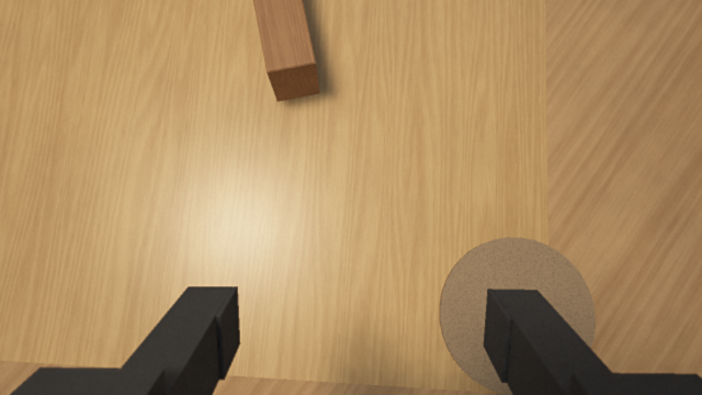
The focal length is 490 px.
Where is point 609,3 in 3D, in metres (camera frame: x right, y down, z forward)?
(0.175, -0.131, 0.333)

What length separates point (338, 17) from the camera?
0.329 m

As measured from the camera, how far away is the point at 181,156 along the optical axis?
30.9 centimetres

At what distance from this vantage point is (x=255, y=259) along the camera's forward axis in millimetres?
298

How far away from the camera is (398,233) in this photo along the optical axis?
30.2 centimetres

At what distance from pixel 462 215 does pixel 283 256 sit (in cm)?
11.3

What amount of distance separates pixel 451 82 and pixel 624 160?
120 mm

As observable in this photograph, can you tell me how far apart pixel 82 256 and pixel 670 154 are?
372mm

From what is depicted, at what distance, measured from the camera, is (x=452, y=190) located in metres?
0.307

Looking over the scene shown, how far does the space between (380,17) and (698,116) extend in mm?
217

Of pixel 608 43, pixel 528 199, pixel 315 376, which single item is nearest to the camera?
pixel 315 376

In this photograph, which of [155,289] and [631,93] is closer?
[155,289]

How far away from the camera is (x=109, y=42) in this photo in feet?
1.061

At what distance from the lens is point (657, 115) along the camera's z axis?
0.318 m

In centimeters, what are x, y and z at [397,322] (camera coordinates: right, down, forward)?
(2.8, 7.4, 29.2)

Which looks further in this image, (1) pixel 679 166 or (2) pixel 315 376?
(1) pixel 679 166

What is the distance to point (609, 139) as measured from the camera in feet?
1.034
